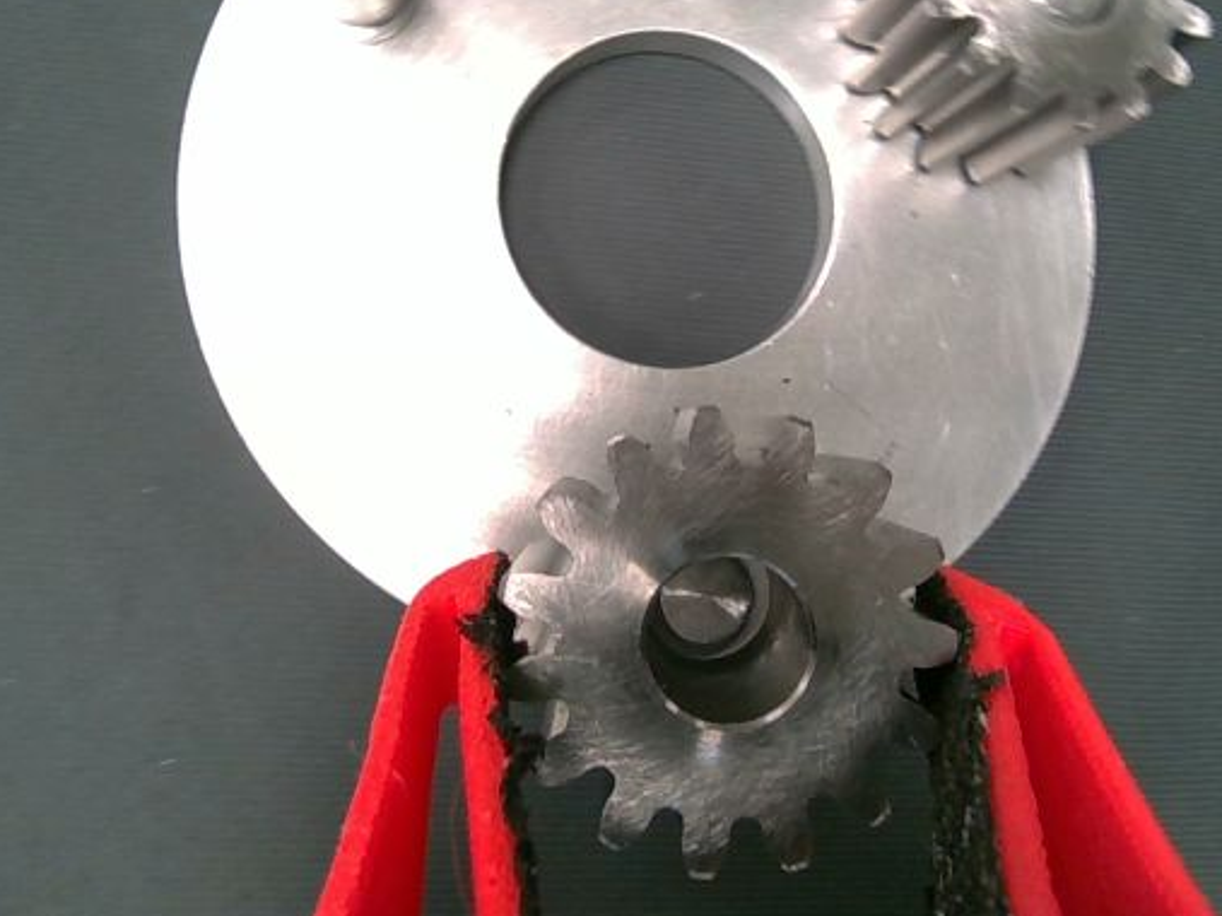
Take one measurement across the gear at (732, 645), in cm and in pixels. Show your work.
Physical span ≈ 3.5 cm
Opposite edges: (709, 407), (749, 815)
Apparent span = sqrt((749 - 709)^2 + (815 - 407)^2) = 410 px
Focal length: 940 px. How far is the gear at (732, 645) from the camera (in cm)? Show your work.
Distance = focal length * physical span / apparent span = 940 * 3.5 / 410 = 8.0 cm
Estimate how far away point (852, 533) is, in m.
0.084
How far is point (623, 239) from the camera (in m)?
0.143
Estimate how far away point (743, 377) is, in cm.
14.0
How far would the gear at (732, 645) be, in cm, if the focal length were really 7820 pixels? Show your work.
Distance = focal length * physical span / apparent span = 7820 * 3.5 / 410 = 66.8 cm
